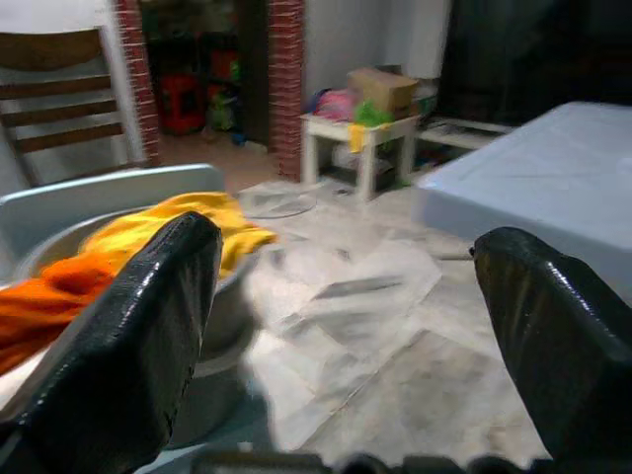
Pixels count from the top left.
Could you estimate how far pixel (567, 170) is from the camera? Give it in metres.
0.448 m
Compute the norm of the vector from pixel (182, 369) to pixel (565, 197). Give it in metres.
0.403 m
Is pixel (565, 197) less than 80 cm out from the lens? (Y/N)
Y
